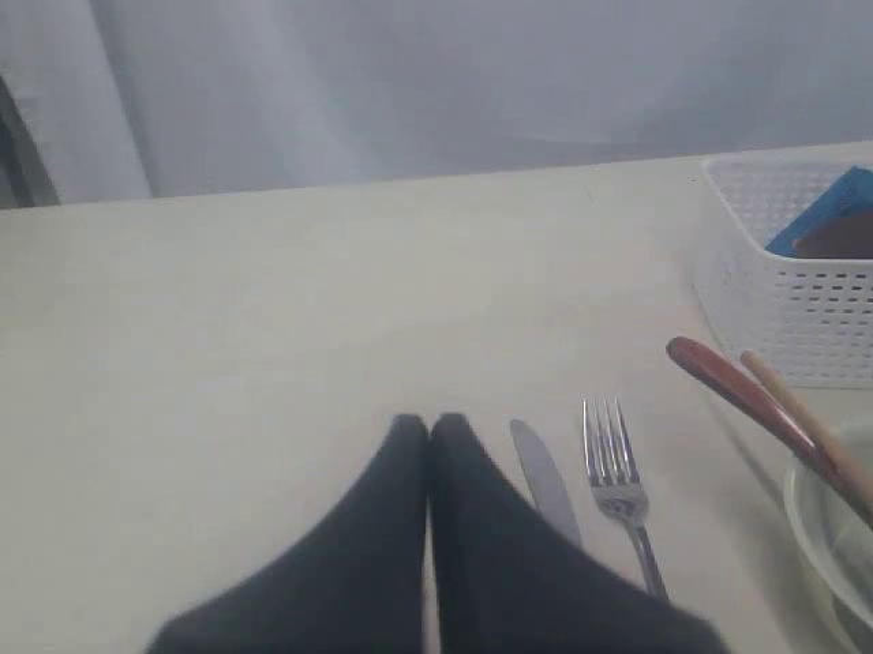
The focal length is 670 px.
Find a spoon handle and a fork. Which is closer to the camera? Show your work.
Spoon handle: pixel (737, 395), depth ~ 30.4 cm
Fork: pixel (614, 470), depth ~ 35.1 cm
Comparison: 30.4 < 35.1
Closer: spoon handle
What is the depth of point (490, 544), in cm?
7.2
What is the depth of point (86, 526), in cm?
33.9
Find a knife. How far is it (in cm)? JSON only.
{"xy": [543, 477], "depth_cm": 35.2}
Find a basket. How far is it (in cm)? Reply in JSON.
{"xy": [778, 300], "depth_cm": 37.9}
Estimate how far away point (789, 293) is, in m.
0.38
